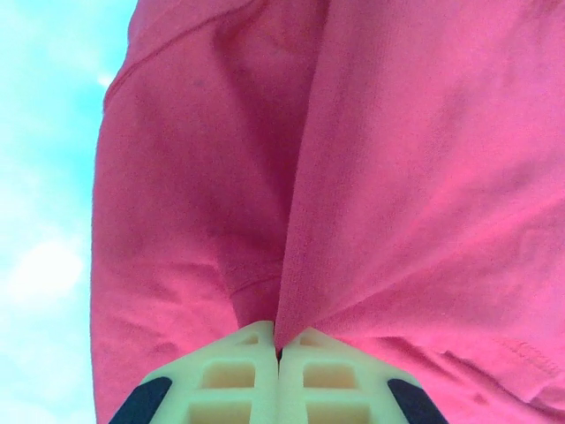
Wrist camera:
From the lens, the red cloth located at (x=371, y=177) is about 115 millimetres away.
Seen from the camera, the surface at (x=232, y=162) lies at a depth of 115 millimetres.
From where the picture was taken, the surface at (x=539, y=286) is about 149 millimetres away.
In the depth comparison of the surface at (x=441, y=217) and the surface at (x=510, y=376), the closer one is the surface at (x=441, y=217).
